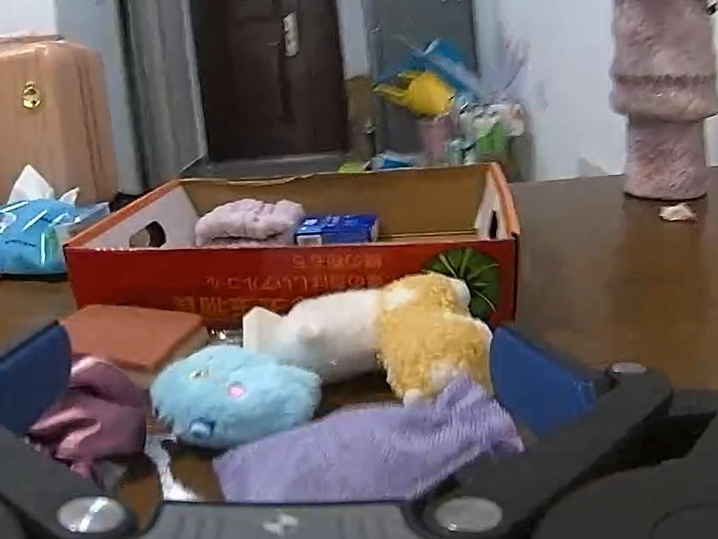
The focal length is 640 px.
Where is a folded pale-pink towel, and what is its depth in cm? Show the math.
Pixel: (248, 223)
Edges: (195, 223), (302, 221)
Apparent span = √((302 − 195)² + (223 − 221)²) = 107 px
True span ≈ 10.5 cm
Distance from the camera = focal length × true span / apparent span = 640 × 10.5 / 107 = 62.8 cm
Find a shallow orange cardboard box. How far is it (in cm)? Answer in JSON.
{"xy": [282, 286], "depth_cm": 41.8}
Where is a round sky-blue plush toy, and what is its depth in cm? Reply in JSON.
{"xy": [235, 394], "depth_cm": 30.2}
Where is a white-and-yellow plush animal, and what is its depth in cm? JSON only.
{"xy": [386, 330], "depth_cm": 33.8}
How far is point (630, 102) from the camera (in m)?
0.625
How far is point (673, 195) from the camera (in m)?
0.610
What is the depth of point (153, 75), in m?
4.198
